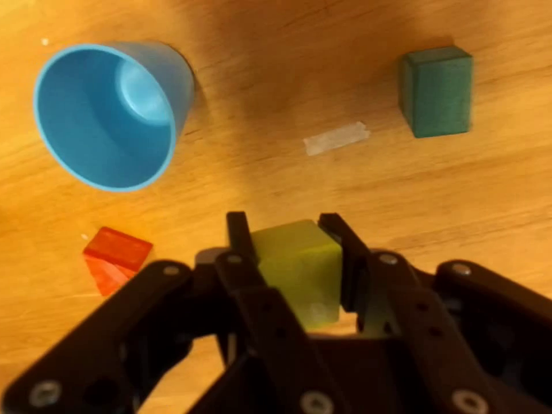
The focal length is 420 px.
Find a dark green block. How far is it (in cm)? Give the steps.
Pixel: (442, 95)
Edges: (399, 92), (471, 92)
Size in the image = 471 − 399 = 72 px
Physical size ≈ 4.1 cm
Distance = focal length × physical size ÷ size in the image = 420 × 4.1 ÷ 72 = 23.9 cm
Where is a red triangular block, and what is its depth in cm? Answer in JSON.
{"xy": [118, 253], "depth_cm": 37.6}
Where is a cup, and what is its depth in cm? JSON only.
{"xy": [171, 72], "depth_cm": 26.7}
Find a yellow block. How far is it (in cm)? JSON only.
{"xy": [304, 276], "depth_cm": 14.1}
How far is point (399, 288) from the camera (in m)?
0.11
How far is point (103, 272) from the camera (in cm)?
37.3
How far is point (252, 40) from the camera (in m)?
0.29
